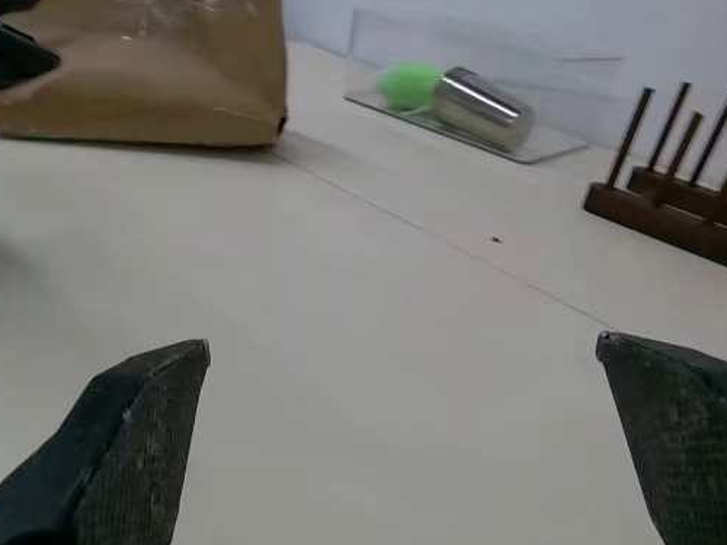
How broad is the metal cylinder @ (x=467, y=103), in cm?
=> 4.9
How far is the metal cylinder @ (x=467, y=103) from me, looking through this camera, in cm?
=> 54.4
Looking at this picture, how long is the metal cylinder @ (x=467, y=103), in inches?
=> 4.1
